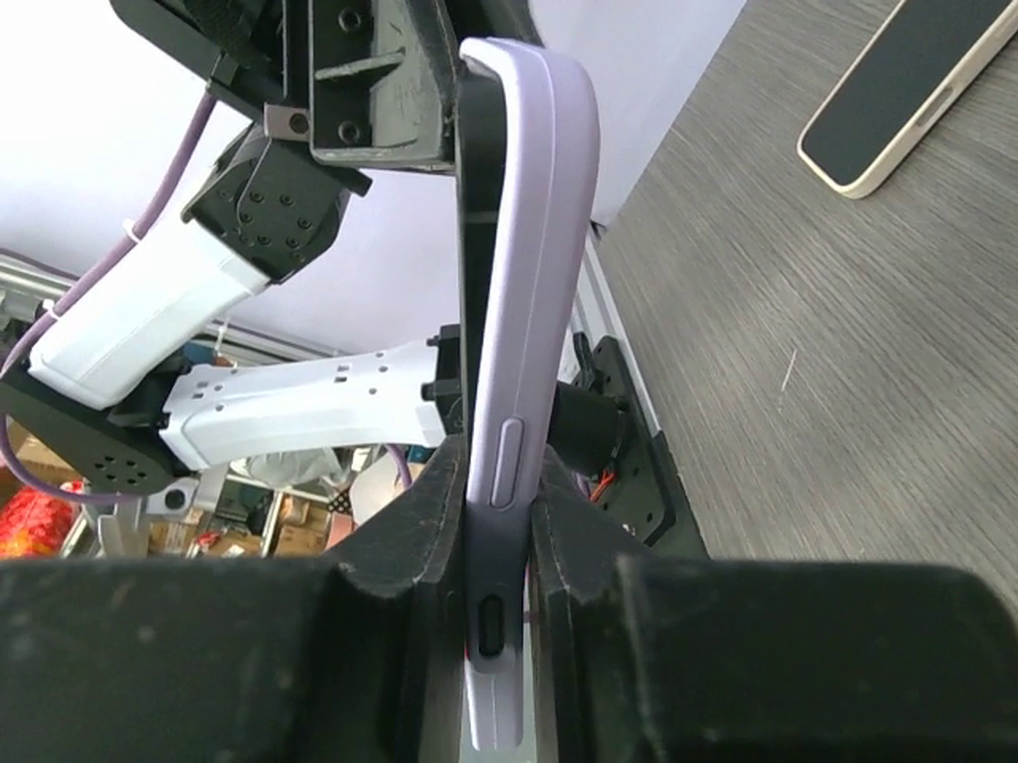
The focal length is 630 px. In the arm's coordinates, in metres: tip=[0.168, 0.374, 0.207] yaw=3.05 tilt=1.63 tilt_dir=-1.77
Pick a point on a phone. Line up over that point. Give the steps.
Phone: pixel (934, 46)
Where the gripper would land: (1007, 626)
Offset right in the image ≈ 0.121 m, ignoring height (the point only appears left of the landing spot because of the viewpoint)
Offset up in the image ≈ 0.231 m
Image right, in the arm's axes = (cos(yaw), sin(yaw)) = (cos(3.05), sin(3.05)) = (-0.996, 0.091)
Image up, in the arm's axes = (-sin(yaw), cos(yaw)) = (-0.091, -0.996)
Move = offset right × image right + offset up × image up = 0.121 × (-0.996, 0.091) + 0.231 × (-0.091, -0.996) = (-0.142, -0.219) m
New position = tip + move = (0.168, 0.374) + (-0.142, -0.219) = (0.026, 0.155) m
Length of the move = √((-0.142)² + (-0.219)²) = 0.261 m
Lined up before the move (within 0.02 m)? 0.261 ≥ 0.02, so no
